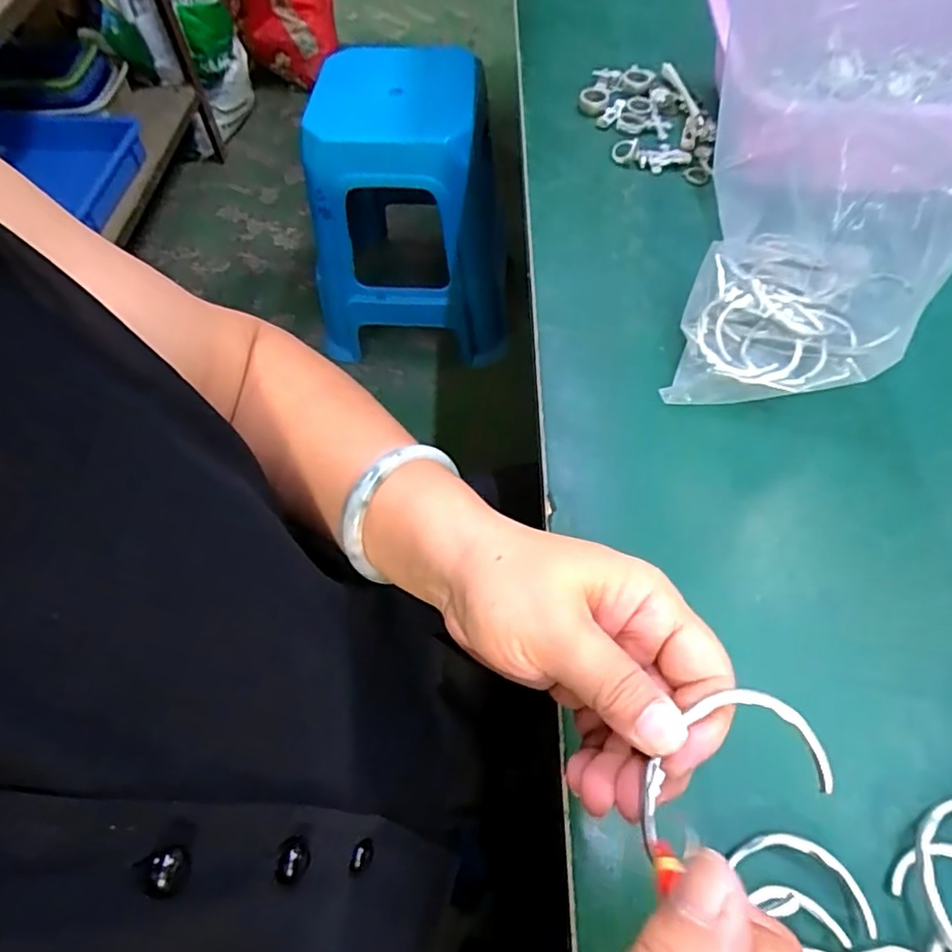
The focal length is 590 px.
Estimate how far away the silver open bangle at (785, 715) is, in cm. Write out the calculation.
Endpoints: (640, 824), (827, 754)
Actual span ≈ 6.4 cm
Span in pixels = √((827 − 640)² + (824 − 754)²) = 200 px
Depth = focal length × actual span / span in pixels = 590 × 6.4 / 200 = 18.9 cm
